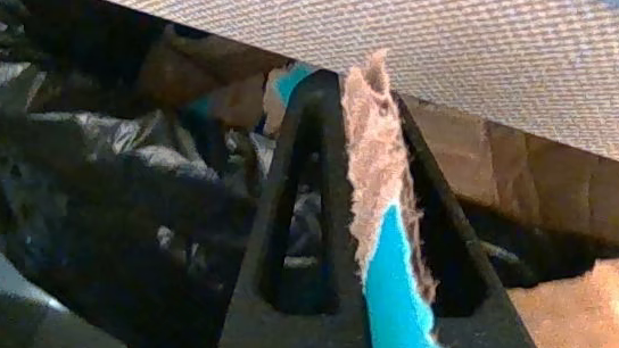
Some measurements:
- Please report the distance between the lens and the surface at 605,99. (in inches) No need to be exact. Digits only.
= 5
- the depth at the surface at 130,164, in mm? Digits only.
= 188
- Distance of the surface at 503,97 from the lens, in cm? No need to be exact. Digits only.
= 14
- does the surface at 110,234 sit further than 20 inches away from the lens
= no
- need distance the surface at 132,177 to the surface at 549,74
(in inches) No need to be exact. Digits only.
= 4
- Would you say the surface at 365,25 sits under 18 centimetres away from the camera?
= yes
